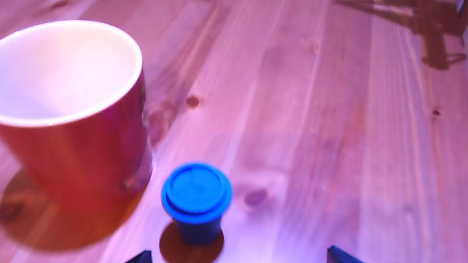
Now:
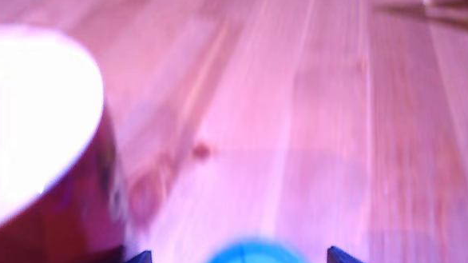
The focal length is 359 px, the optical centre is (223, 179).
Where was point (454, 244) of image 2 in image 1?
[345, 163]
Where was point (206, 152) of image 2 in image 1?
[196, 102]
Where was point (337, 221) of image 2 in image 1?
[276, 148]
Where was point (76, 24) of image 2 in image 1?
[98, 1]
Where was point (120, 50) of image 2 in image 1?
[134, 25]
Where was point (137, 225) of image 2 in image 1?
[149, 144]
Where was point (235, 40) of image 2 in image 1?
[223, 21]
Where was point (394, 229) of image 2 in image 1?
[311, 154]
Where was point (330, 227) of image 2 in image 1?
[271, 151]
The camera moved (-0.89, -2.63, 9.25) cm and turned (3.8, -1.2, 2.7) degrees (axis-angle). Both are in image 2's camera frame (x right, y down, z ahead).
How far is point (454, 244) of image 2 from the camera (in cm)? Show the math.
Same point in image 1: (345, 163)
Lens distortion: small
With the camera's turn undone = (345, 163) rotated by (-3.8, 1.2, -2.7) degrees = (353, 181)
Shift in x = 353 − 454 = -101 px
Pixels from centre = 353 − 223 = 130 px
Depth = (focal length × move right − pixels from centre × move ahead) / shift = (359 × (-0.89) − 130 × 9.25) / (-101) = (-319.51 − 1202.5) / (-101) = -1522.01 / (-101) = 15.1 cm
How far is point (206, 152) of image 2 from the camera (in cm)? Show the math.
Same point in image 1: (196, 102)
Lens distortion: small
With the camera's turn undone = (196, 102) rotated by (-3.8, 1.2, -2.7) degrees = (201, 128)
Shift in y = 128 − 152 = -24 px
Pixels from centre = 128 − 179 = -51 px
Depth = (focal length × move down − pixels from centre × move ahead) / shift = (359 × (-2.63) − (-51) × 9.25) / (-24) = (-944.17 − (-471.75)) / (-24) = -472.42 / (-24) = 19.7 cm
